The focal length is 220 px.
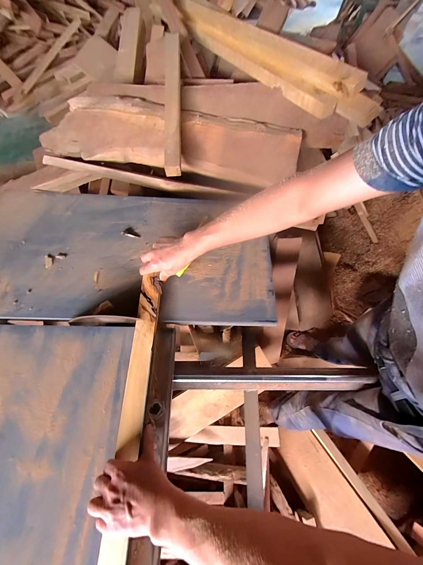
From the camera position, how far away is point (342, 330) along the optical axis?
1162 mm

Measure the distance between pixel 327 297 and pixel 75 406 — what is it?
127.5 centimetres

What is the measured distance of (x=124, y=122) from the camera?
31.84 inches

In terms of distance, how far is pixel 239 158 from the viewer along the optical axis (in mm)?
760

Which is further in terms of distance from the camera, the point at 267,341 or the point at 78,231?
the point at 267,341

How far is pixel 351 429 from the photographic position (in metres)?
0.534

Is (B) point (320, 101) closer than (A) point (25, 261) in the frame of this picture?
No

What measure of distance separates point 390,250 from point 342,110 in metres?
1.163

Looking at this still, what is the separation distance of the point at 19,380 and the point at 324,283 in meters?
1.346

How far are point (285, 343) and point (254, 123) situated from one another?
1.044 meters

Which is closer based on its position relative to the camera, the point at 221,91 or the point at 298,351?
the point at 221,91

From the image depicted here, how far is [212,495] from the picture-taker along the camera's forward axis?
0.849 meters

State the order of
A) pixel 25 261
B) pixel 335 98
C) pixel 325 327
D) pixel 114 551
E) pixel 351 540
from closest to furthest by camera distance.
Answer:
pixel 351 540 → pixel 114 551 → pixel 25 261 → pixel 335 98 → pixel 325 327

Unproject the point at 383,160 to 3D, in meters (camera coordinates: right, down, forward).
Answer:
(0.202, -0.143, 0.253)

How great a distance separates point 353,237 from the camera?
1475 millimetres

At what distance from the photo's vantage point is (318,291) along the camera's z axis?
1.240m

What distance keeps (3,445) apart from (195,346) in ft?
2.301

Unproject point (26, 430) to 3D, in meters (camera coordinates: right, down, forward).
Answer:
(-0.366, 0.292, 0.426)

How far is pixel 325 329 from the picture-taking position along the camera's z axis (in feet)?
3.950

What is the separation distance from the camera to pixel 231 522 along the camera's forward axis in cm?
25.5

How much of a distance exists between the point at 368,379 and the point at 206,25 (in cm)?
157.7

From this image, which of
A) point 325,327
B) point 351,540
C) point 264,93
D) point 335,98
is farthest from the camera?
point 325,327

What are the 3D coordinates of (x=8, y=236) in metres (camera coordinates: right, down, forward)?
(-0.577, -0.131, 0.613)
